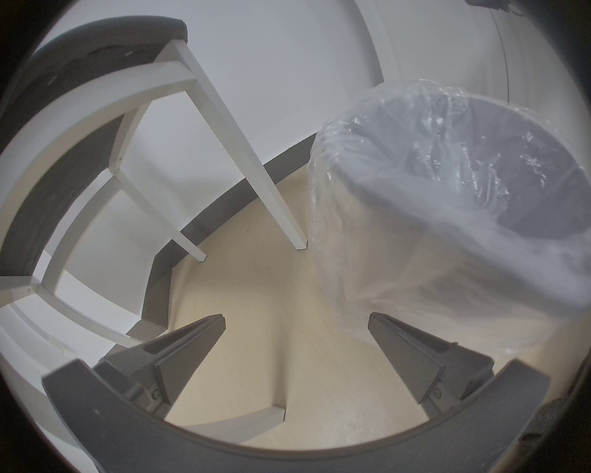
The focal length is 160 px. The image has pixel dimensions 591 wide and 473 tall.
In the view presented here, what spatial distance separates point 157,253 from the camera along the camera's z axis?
0.51 m

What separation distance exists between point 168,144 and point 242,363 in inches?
24.43

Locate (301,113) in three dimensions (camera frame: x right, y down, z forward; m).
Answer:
(0.026, -0.476, 0.521)

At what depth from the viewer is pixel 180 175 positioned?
0.44m

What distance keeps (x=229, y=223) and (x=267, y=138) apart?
0.35 meters

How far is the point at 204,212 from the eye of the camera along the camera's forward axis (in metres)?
0.55

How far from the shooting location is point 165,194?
0.45 meters

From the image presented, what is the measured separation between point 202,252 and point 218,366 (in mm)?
365

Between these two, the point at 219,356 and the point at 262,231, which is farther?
the point at 262,231

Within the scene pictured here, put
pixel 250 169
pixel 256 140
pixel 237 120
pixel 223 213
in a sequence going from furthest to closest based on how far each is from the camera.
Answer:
pixel 223 213 → pixel 256 140 → pixel 237 120 → pixel 250 169

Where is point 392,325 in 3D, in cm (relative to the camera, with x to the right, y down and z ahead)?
(4.9, 4.4, 6.7)

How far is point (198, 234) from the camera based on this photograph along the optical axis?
0.57 meters

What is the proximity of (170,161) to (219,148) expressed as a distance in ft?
0.55

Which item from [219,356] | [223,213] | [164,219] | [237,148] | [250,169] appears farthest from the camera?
[223,213]

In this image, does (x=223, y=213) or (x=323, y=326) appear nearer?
(x=323, y=326)

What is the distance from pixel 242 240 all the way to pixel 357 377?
441 mm

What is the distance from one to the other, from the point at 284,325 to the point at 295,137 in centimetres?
62.5

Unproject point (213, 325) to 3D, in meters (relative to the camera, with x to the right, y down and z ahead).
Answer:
(-0.049, 0.052, 0.082)

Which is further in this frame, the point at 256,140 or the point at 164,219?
the point at 256,140

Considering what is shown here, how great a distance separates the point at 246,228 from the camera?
0.52 m

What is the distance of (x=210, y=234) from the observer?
23.50 inches

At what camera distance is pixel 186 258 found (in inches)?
22.53

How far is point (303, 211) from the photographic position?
451mm
